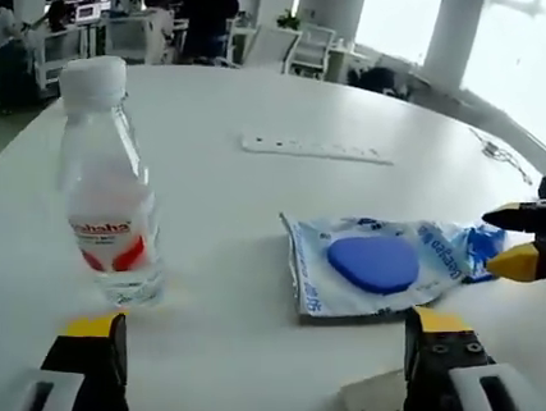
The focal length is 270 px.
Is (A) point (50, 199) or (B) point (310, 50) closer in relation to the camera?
(A) point (50, 199)

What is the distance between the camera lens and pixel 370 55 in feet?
10.61

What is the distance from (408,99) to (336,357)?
2.91 meters

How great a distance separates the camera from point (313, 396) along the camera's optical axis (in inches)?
6.29

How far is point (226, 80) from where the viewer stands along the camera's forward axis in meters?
0.72

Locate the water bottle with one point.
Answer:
[110, 199]

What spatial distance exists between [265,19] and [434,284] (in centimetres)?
541.9

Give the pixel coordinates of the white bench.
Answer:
[206, 192]

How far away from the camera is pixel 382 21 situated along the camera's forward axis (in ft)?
9.97

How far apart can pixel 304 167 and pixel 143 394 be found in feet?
1.16

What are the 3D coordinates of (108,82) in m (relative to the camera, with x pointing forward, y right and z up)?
(0.089, -0.068, 0.051)

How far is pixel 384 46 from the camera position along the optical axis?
312.0cm

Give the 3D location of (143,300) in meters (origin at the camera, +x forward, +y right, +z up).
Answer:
(0.174, -0.094, -0.070)

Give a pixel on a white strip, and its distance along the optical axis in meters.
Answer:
(319, 150), 0.456 meters

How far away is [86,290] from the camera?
181 millimetres

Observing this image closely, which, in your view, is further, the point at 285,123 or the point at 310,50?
the point at 310,50

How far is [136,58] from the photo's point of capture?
1.86m

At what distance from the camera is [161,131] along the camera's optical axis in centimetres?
41.3

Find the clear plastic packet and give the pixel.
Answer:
[319, 293]

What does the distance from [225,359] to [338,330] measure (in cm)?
9.6

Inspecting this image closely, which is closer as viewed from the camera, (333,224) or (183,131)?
(333,224)
